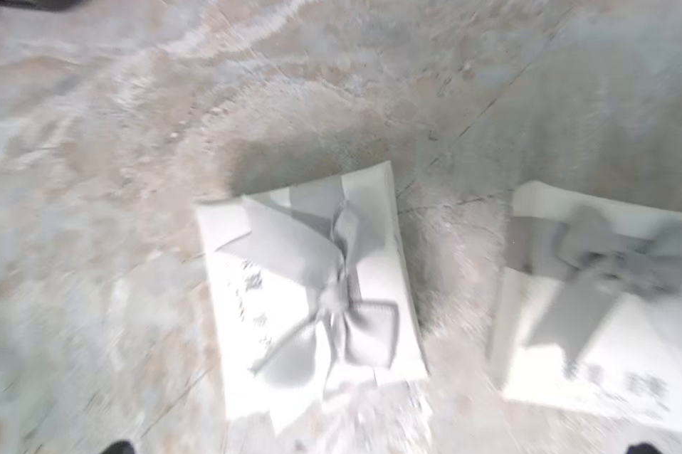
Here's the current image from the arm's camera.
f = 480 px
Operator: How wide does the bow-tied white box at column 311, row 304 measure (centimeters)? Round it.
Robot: 7 centimeters.
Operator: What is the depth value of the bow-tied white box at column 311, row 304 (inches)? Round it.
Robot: 7 inches.
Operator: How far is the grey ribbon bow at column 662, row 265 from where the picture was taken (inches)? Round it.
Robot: 7 inches.
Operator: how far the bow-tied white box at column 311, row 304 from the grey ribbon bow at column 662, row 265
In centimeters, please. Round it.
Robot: 13 centimeters.
